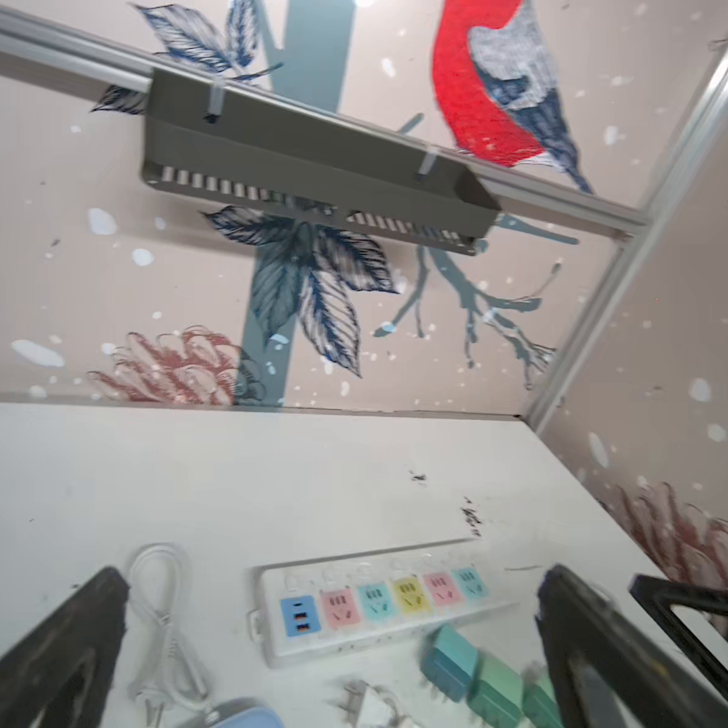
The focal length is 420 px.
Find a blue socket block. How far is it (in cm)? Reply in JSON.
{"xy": [450, 662], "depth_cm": 40.5}
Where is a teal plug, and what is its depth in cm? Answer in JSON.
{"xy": [495, 698], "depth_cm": 38.7}
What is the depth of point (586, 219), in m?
0.730
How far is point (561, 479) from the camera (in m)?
0.751
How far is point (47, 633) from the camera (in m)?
0.073
